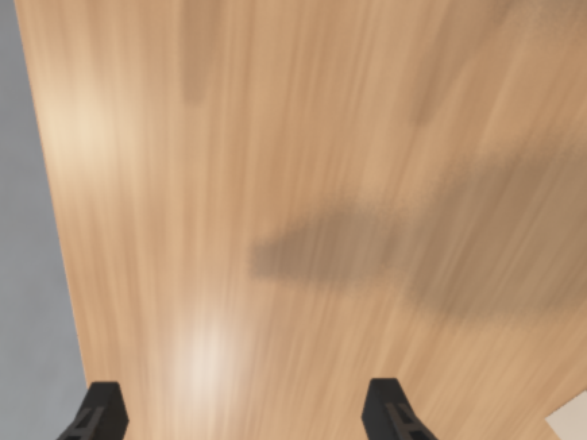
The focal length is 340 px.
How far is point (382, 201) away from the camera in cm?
14.4

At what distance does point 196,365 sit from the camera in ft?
0.567

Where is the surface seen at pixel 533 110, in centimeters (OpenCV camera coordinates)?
(8.0, -3.6, 13.6)

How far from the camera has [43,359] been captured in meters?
0.498

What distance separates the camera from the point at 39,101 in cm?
11.9

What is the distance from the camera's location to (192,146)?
0.130 meters

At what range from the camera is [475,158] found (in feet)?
0.462

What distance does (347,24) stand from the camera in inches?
4.74

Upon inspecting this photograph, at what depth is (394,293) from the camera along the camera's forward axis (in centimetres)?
16.2

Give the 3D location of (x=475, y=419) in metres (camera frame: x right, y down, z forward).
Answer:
(0.101, 0.114, 0.199)

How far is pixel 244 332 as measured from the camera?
6.54 inches
